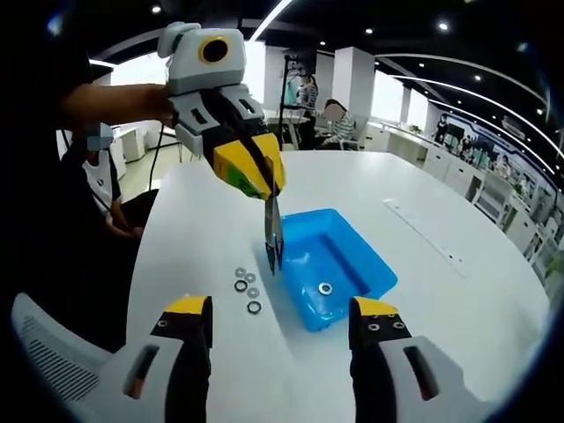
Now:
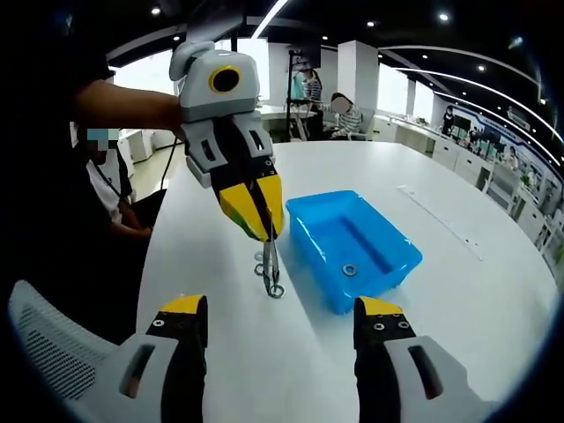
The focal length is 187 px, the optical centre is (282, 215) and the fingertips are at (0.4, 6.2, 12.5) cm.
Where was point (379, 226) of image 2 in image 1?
[357, 247]
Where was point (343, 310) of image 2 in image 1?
[316, 328]
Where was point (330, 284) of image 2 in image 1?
[305, 302]
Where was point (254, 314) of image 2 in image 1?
[233, 328]
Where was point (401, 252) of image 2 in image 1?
[377, 273]
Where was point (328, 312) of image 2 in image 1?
[302, 329]
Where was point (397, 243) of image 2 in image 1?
[374, 264]
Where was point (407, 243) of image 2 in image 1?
[383, 265]
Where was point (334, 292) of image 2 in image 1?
[309, 310]
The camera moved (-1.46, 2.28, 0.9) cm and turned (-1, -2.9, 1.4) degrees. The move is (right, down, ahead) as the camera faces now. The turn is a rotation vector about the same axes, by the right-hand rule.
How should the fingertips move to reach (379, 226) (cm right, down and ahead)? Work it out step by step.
Match in image 1: (357, 247)
Lens distortion: small
With the camera's turn undone = (357, 247) rotated by (1, 2.9, -1.4) degrees = (369, 242)
Shift in y = 242 - 226 = 16 px
Pixels from centre = 242 - 215 = 27 px
Depth = (focal length * move down - pixels from centre * move ahead) / shift = (187 * 2.28 - 27 * 0.9) / 16 = (426.36 - 24.3) / 16 = 402.06 / 16 = 25.1 cm
Right of the camera ≈ 14.3 cm
Down from the camera ≈ 1.7 cm
Offset = (right, down, depth) - fingertips = (14.3, 1.7, 25.1) - (0.4, 6.2, 12.5) = (13.9, -4.5, 12.6) cm
Would closing now pinch that exact spot? no
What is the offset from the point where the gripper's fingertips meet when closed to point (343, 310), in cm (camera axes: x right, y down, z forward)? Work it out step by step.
Match in image 1: (316, 328)
Lens distortion: too large to triangulate
Estimated depth ≈ 16.8 cm
Right of the camera ≈ 6.2 cm
Down from the camera ≈ 9.8 cm
Offset = (right, down, depth) - fingertips = (6.2, 9.8, 16.8) - (0.4, 6.2, 12.5) = (5.8, 3.6, 4.3) cm
Would closing now pinch that exact spot? no
